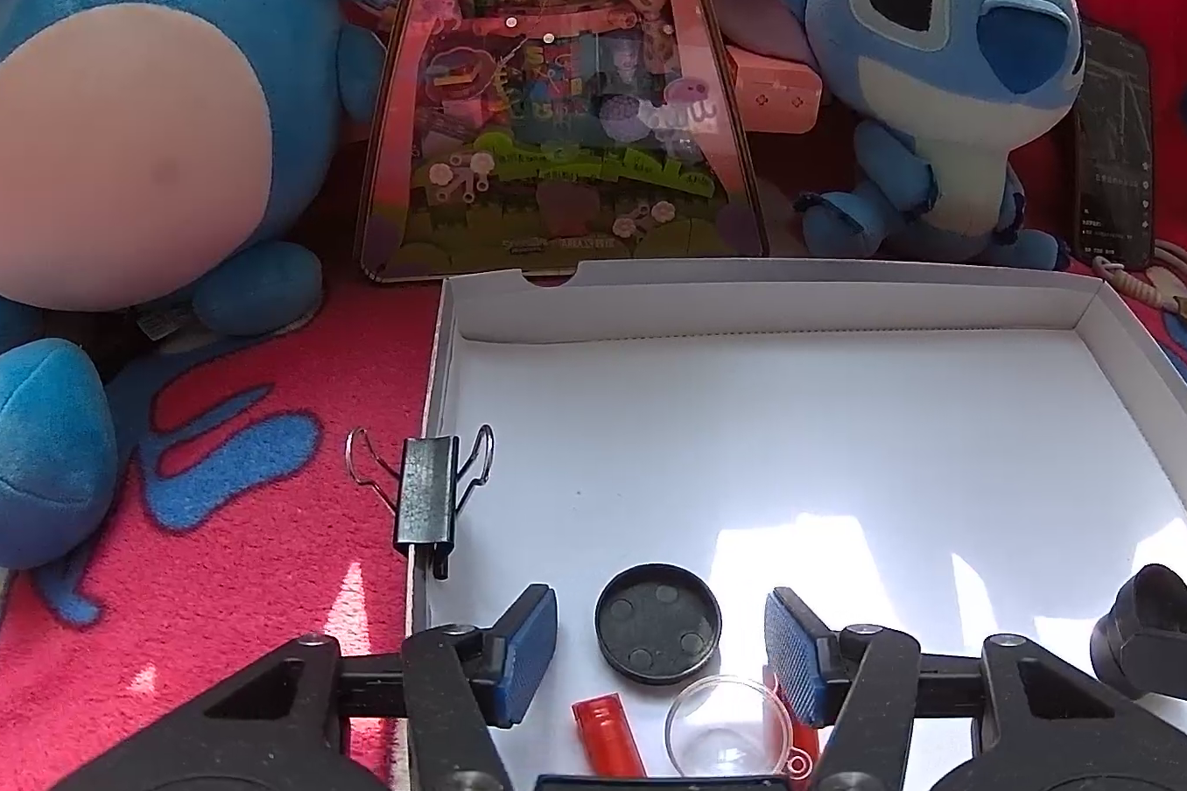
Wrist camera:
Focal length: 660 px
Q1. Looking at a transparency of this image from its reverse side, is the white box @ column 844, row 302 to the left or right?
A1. left

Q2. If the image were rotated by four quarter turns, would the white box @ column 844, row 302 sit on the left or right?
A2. right

